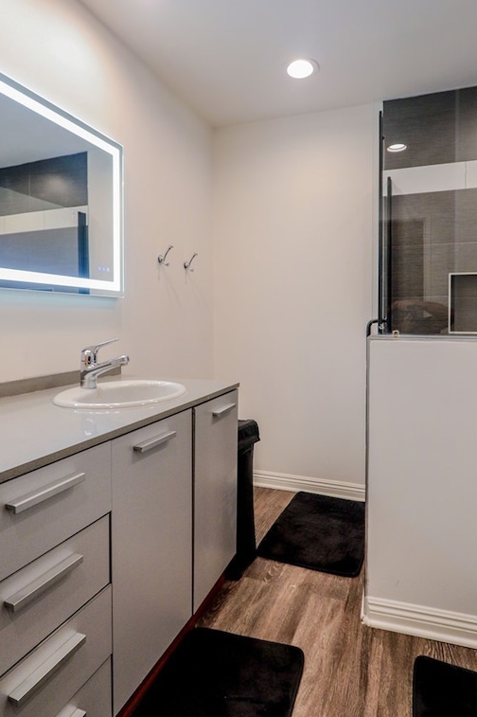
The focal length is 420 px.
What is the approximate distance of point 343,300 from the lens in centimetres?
273

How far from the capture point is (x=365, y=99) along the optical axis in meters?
2.50

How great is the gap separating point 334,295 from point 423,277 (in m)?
0.62

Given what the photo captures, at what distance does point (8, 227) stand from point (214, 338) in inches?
71.5

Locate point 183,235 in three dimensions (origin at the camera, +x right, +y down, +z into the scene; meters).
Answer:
(-0.35, -0.78, 2.61)

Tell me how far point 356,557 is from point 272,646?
72cm

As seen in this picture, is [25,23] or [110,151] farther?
[110,151]

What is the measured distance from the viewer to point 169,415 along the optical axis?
135cm

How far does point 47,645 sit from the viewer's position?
3.06 feet

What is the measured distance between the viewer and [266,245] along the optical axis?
2.90 meters

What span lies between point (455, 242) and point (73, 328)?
6.48 feet

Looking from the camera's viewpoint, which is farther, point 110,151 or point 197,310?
point 197,310

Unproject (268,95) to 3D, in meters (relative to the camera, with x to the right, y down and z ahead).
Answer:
(0.19, -1.64, 2.48)

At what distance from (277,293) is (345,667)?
207 cm

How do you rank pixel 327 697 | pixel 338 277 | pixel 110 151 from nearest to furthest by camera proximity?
1. pixel 327 697
2. pixel 110 151
3. pixel 338 277

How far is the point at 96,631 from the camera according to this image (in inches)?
42.3

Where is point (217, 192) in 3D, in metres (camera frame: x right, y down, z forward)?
(-0.15, -1.22, 2.99)

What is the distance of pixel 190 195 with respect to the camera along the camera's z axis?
2686 mm

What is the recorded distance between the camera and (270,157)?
9.28 feet

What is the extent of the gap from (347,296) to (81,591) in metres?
2.22

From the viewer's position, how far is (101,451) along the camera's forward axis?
1.06 meters

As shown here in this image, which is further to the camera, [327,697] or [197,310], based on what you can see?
[197,310]

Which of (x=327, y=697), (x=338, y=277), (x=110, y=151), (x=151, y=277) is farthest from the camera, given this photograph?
(x=338, y=277)
